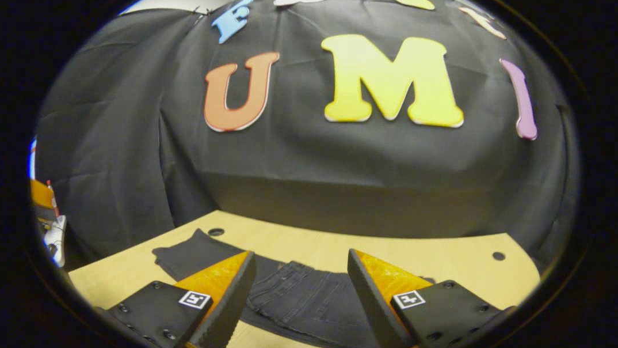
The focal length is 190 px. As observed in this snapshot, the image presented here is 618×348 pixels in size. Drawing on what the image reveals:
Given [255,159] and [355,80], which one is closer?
[355,80]

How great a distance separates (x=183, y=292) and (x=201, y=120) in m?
0.665

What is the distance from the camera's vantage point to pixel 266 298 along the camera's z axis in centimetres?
23.9

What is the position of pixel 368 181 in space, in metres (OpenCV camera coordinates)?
(0.149, 0.021, 0.444)

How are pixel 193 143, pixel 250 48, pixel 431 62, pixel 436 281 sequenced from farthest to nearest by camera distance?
pixel 193 143, pixel 250 48, pixel 431 62, pixel 436 281

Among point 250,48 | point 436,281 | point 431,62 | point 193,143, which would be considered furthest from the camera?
point 193,143

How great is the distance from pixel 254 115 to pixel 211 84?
0.258 meters

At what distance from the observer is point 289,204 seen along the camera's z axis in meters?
0.527

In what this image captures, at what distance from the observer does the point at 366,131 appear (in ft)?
1.395

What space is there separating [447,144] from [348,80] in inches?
12.21

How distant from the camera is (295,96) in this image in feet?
1.516

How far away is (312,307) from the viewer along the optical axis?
22.0 centimetres

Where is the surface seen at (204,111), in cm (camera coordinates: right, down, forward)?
(-37.1, -25.8, 55.3)

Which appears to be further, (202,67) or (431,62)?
(202,67)

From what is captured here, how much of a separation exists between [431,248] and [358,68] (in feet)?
1.924

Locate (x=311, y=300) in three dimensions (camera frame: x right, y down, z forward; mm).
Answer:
(6, 235, 238)

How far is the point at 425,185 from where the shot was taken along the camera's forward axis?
15.65 inches

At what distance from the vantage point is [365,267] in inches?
4.21

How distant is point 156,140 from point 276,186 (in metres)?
0.509

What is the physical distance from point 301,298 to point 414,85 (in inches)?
22.59

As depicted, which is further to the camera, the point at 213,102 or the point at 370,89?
the point at 213,102

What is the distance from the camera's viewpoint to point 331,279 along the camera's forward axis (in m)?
0.290

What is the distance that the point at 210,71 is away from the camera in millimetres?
526
